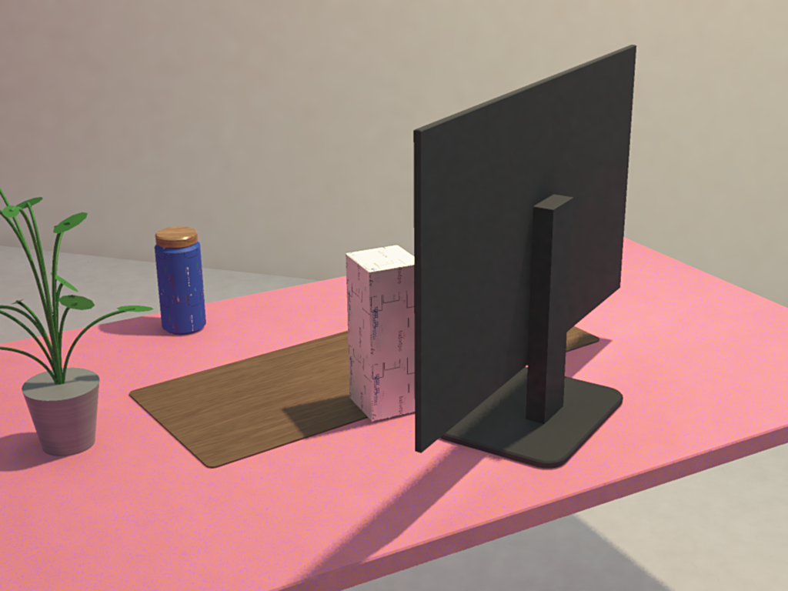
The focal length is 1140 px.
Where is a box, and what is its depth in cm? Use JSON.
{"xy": [381, 331], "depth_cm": 136.1}
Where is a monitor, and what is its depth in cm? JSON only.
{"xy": [519, 260], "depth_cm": 128.3}
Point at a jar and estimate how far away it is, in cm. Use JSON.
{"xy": [180, 280], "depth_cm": 162.3}
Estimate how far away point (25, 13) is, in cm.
413.8
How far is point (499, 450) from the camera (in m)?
1.317
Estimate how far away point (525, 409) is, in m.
1.407
